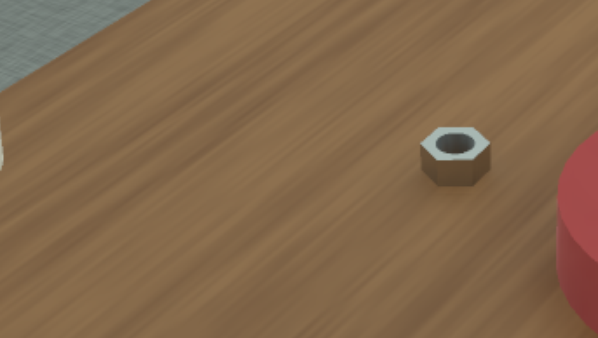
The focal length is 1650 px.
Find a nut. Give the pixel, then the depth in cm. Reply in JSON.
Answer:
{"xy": [455, 155], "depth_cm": 51.3}

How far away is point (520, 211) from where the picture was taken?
503 millimetres

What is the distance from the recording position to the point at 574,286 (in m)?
0.456

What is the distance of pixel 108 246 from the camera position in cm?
50.4

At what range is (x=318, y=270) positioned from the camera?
0.485m
